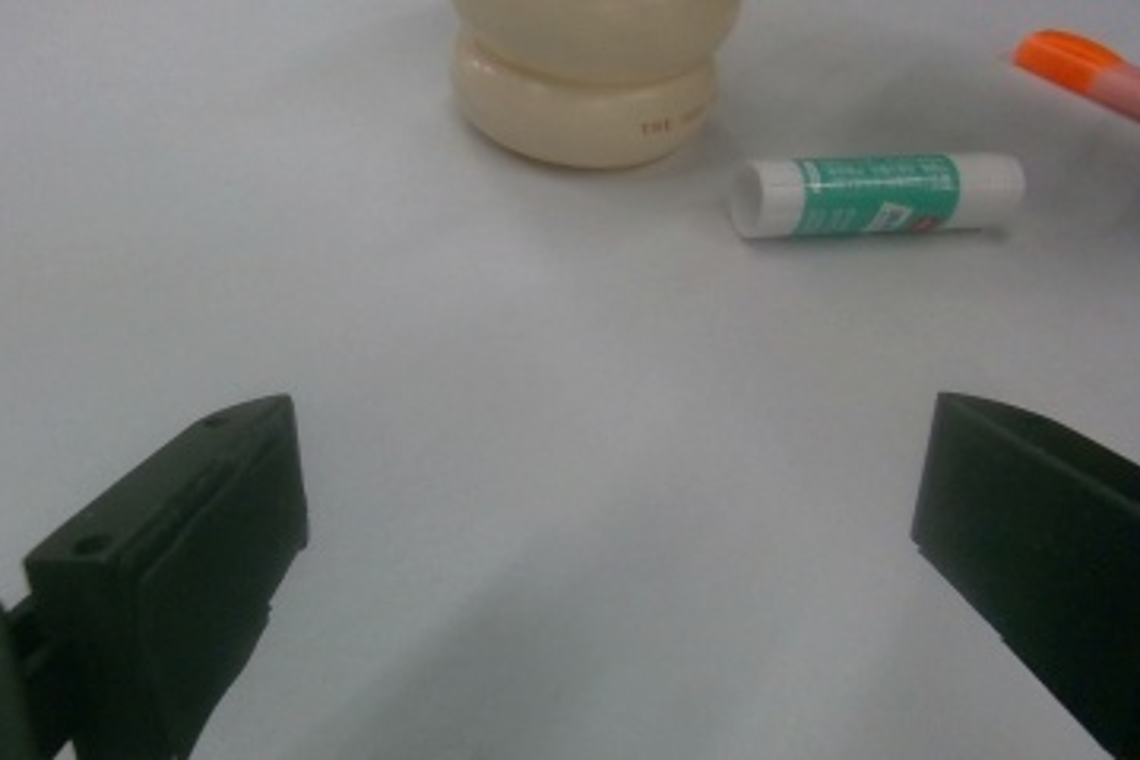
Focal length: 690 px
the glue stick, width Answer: 2.5 centimeters
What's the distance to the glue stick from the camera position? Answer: 22.1 centimeters
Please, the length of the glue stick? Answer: 9.8 centimeters
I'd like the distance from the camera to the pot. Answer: 22.0 centimeters
